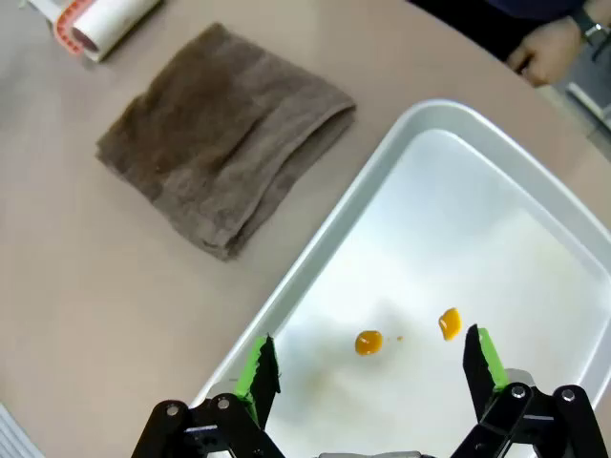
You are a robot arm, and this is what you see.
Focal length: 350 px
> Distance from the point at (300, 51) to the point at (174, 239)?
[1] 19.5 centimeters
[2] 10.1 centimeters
1
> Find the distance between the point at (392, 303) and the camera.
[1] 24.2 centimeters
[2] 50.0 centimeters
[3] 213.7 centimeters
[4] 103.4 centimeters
1
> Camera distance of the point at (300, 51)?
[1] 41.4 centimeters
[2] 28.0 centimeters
2
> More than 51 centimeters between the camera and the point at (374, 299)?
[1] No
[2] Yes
1
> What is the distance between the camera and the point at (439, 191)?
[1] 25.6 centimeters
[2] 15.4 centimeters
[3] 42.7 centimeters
1
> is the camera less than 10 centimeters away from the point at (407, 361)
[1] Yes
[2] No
2
